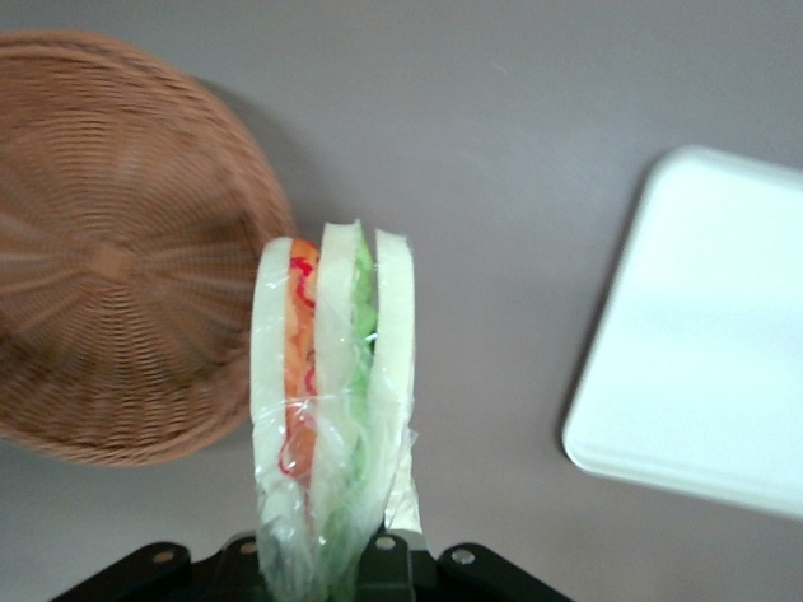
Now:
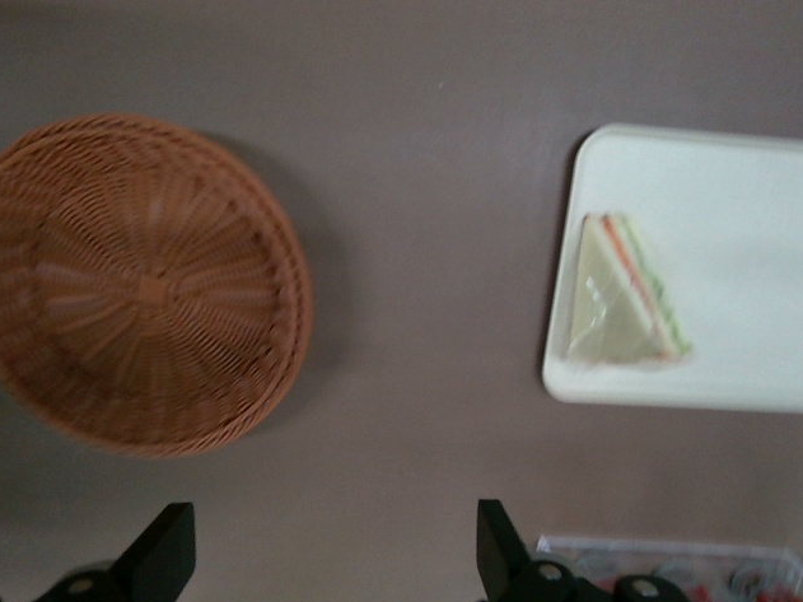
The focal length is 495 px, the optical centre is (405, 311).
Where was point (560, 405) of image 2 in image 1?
[576, 472]
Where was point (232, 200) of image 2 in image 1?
[221, 167]
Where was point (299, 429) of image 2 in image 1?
hidden
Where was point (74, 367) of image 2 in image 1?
[4, 337]
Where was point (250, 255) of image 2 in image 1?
[233, 237]
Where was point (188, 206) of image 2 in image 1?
[169, 167]
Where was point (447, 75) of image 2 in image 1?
[507, 56]
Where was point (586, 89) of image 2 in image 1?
[674, 99]
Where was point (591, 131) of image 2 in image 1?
[668, 150]
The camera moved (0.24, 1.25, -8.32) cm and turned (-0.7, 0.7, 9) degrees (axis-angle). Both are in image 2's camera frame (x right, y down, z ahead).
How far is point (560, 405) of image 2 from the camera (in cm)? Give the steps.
In image 1: (576, 472)
Lens distortion: small
Corrected for the turn = (576, 472) rotated by (0.7, -0.7, -9) degrees = (591, 437)
Shift in y = 437 - 405 = 32 px
Pixels from centre = 437 - 311 = 126 px
Depth = (focal length × move down - pixels from centre × move ahead) / shift = (495 × 1.25 - 126 × (-8.32)) / 32 = (618.75 - (-1048.32)) / 32 = 1667.07 / 32 = 52.1 cm
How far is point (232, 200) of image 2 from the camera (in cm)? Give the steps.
In image 1: (221, 167)
Lens distortion: small
Corrected for the turn = (221, 167) rotated by (0.7, -0.7, -9) degrees = (193, 191)
Shift in x = 193 - 232 = -39 px
Pixels from centre = 193 - 405 = -212 px
Depth = (focal length × move right - pixels from centre × move ahead) / shift = (495 × 0.24 - (-212) × (-8.32)) / (-39) = (118.8 - 1763.84) / (-39) = -1645.04 / (-39) = 42.2 cm
